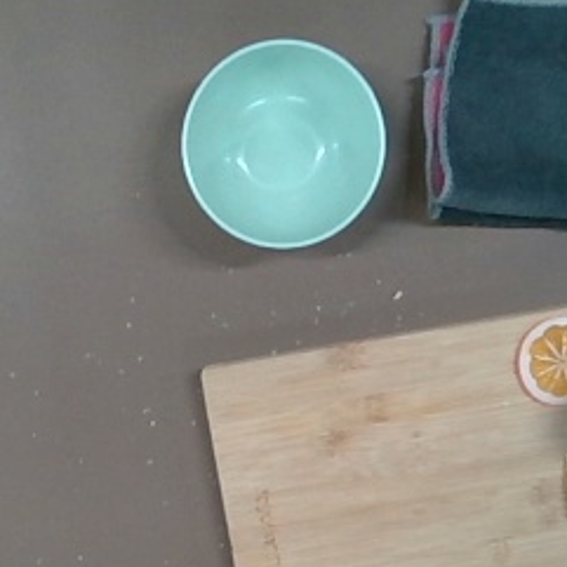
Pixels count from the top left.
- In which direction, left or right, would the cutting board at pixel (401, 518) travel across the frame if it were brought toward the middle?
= left
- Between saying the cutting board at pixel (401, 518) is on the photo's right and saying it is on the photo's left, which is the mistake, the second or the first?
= the second
